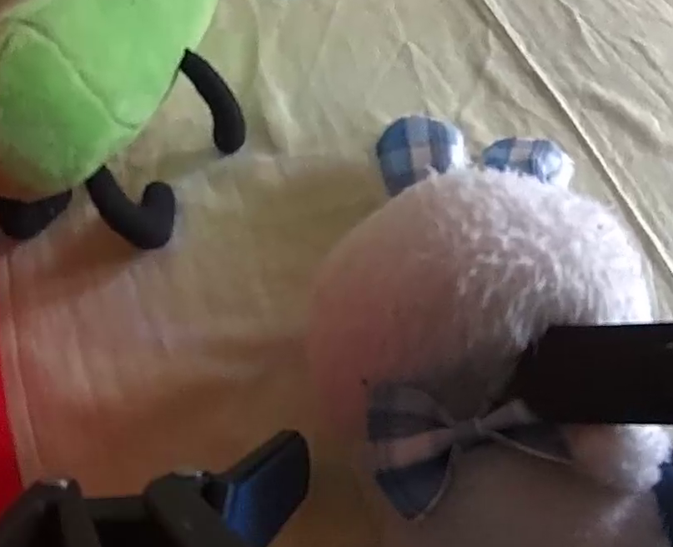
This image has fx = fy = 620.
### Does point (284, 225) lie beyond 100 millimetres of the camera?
yes

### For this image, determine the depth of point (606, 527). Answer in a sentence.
Point (606, 527) lies at roughly 107 millimetres from the camera.

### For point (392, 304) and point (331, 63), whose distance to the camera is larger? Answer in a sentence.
Between point (392, 304) and point (331, 63), the object deeper in the scene is point (331, 63).

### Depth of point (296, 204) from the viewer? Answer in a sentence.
From the viewpoint of this photo, point (296, 204) is 195 millimetres away.

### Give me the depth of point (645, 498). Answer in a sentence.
The z-distance from the camera to point (645, 498) is 108 millimetres.

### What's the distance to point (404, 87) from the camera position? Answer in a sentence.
The estimated depth of point (404, 87) from the camera is 217 millimetres.

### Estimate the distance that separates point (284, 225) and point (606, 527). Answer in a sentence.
The straight-line distance between point (284, 225) and point (606, 527) is 127 millimetres.

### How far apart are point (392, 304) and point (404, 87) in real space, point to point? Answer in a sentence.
In the real scene, point (392, 304) and point (404, 87) are separated by 120 millimetres, point to point.

